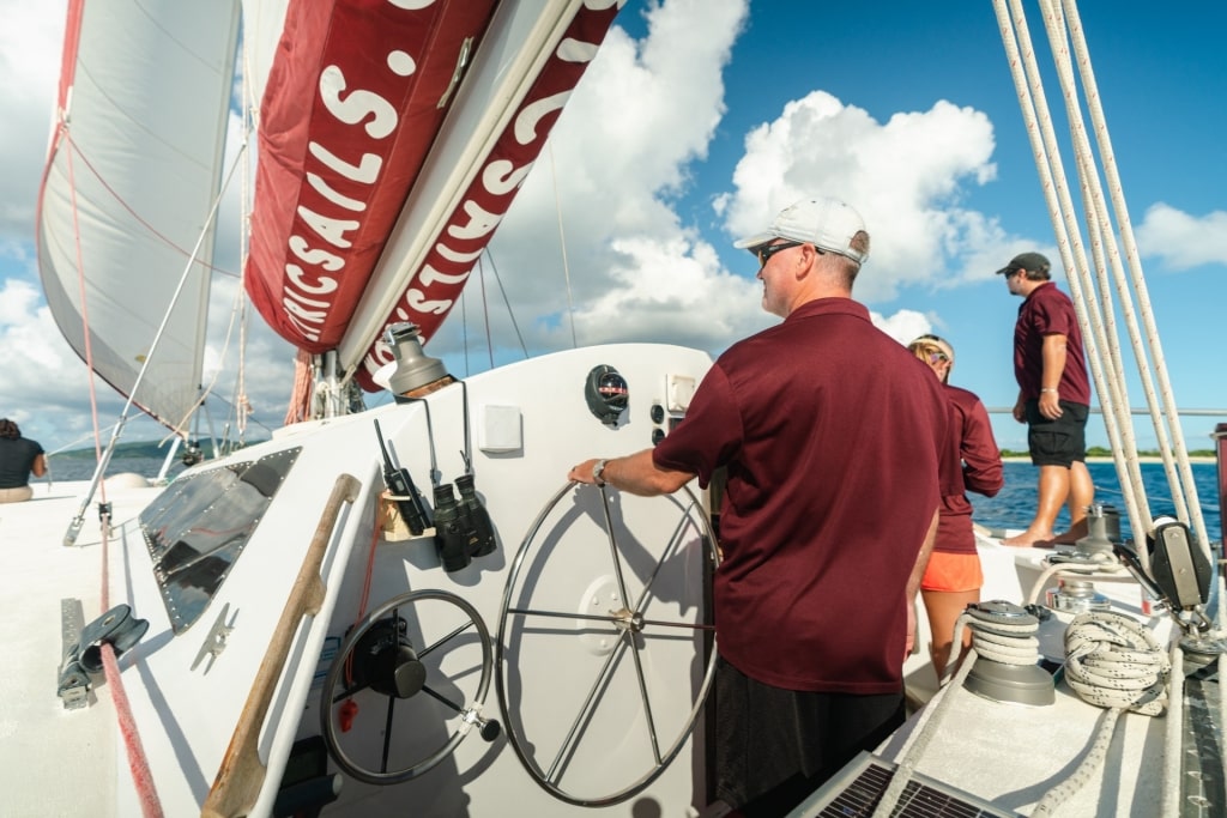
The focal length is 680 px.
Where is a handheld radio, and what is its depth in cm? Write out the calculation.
Position in the image: (404, 492)
Edges: (375, 420), (422, 531)
Apparent size = √((422 - 375)² + (531 - 420)²) = 121 px
Actual size ≈ 22.6 cm
Distance = focal length · actual size / apparent size = 680 · 22.6 / 121 = 127.0 cm
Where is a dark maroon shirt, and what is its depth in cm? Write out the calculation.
Position in the image: (815, 497)
Edges: (815, 688), (822, 298)
Apparent size = √((822 - 815)² + (688 - 298)²) = 390 px
Actual size ≈ 71.6 cm
Distance = focal length · actual size / apparent size = 680 · 71.6 / 390 = 124.8 cm
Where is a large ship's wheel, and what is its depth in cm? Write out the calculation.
Position in the image: (608, 641)
Edges: (578, 805), (629, 496)
Apparent size = √((629 - 578)² + (805 - 496)²) = 313 px
Actual size ≈ 80.0 cm
Distance = focal length · actual size / apparent size = 680 · 80.0 / 313 = 173.8 cm
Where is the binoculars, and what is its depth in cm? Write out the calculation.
Position in the image: (461, 525)
Edges: (457, 477), (465, 567)
Apparent size = √((465 - 457)² + (567 - 477)²) = 90 px
Actual size ≈ 18.1 cm
Distance = focal length · actual size / apparent size = 680 · 18.1 / 90 = 136.8 cm
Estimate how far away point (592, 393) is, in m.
1.740
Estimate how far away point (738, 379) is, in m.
1.224
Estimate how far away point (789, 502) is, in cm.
123.8
